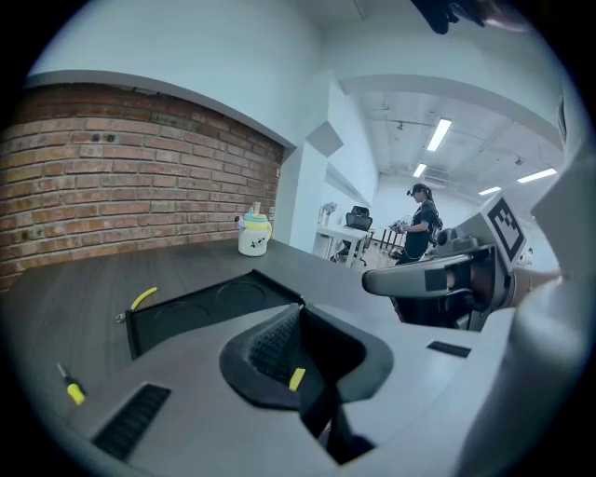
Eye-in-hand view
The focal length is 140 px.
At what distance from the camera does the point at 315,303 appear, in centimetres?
33.6cm
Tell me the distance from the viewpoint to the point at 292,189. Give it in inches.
39.8in
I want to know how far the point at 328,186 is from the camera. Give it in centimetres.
185.9cm
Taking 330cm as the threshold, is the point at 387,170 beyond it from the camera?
yes
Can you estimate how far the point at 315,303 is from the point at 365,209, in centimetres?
244.0cm
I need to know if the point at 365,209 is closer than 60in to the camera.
no
